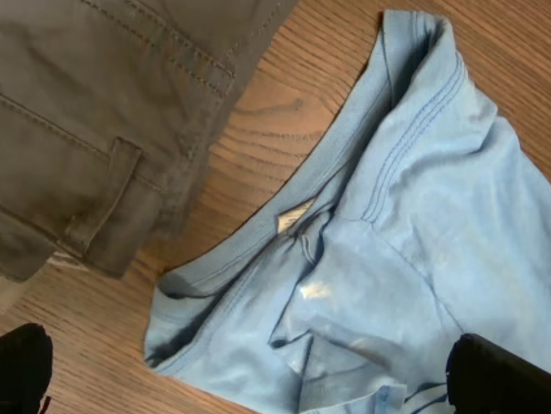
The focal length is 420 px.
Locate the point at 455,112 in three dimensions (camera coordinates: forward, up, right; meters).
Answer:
(0.238, 0.053, 0.100)

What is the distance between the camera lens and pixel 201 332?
0.807 ft

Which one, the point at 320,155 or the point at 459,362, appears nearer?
the point at 459,362

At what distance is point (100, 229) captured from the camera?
15.0 centimetres

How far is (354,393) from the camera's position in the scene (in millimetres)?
266

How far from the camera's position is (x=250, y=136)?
242mm

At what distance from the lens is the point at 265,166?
246mm

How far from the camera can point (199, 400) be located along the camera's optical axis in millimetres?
260

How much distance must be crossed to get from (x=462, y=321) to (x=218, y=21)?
0.727 feet

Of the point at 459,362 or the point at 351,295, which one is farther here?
the point at 351,295

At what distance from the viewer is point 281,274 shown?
251mm

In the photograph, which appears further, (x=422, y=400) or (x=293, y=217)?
(x=422, y=400)

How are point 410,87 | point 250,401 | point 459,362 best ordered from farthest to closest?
point 250,401 > point 410,87 > point 459,362

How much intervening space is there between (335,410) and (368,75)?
20.6 centimetres

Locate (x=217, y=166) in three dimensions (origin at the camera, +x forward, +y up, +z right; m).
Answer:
(0.241, 0.023, -0.034)

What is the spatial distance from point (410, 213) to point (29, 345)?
0.210 meters

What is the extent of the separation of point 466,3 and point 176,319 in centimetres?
25.4

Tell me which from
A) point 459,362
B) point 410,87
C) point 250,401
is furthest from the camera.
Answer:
point 250,401

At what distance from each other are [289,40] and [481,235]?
161mm

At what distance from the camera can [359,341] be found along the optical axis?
0.267 metres

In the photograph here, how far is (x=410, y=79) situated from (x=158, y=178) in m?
0.165

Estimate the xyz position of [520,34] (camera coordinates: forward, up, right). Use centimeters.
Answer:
(26.0, 10.5, 14.9)

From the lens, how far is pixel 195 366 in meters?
0.251
